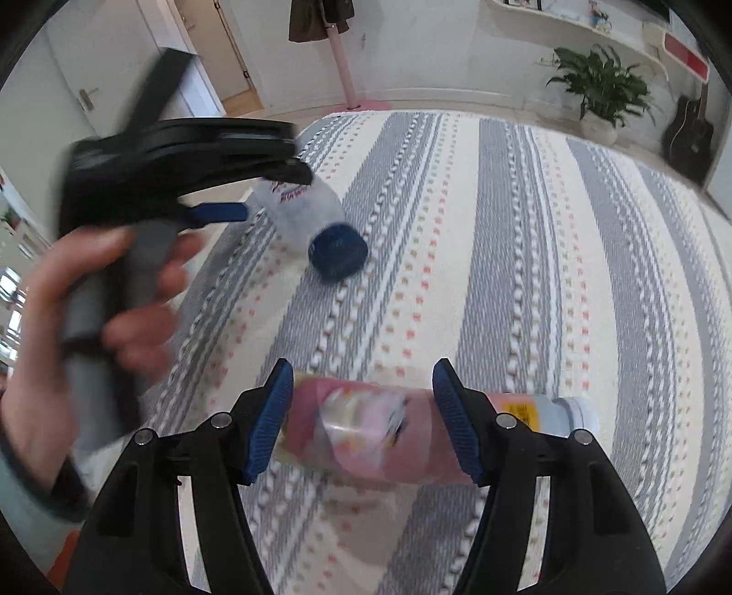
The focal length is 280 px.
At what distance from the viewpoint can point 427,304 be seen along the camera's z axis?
0.617ft

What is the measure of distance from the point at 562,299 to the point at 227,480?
21.4cm

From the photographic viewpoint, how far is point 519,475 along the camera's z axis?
0.167ft

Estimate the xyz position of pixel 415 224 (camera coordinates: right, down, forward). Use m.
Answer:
(0.042, -0.060, 0.226)

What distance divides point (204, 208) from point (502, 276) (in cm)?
23.4

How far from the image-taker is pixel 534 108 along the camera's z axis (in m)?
1.019

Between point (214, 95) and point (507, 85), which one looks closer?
point (507, 85)

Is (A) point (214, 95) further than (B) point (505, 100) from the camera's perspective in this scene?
Yes

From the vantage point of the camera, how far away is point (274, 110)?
1478mm

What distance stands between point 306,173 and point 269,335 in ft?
0.390

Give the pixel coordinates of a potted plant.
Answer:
[604,92]

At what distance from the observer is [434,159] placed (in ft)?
0.884

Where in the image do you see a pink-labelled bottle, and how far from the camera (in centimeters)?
(366,435), 10.5 centimeters

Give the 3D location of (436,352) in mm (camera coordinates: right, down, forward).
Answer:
(44, 34, 170)

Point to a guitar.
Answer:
(689, 133)

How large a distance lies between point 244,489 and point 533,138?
1.495ft

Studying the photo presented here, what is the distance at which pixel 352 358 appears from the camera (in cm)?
17.8

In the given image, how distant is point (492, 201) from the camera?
226mm

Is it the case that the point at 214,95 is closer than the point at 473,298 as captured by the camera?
No

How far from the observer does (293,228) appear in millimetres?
202
